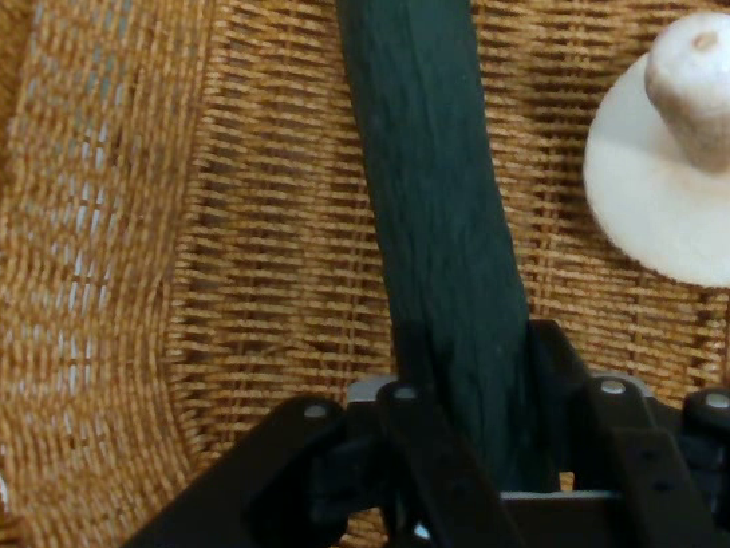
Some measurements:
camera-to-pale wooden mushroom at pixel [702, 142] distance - 19.1 cm
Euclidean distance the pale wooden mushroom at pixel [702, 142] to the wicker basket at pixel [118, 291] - 16.9 cm
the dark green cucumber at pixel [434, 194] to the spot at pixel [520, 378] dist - 4.7 cm
